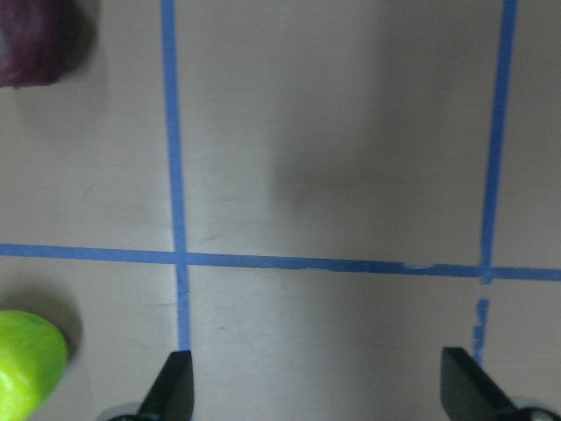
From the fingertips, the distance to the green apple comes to 0.244m.
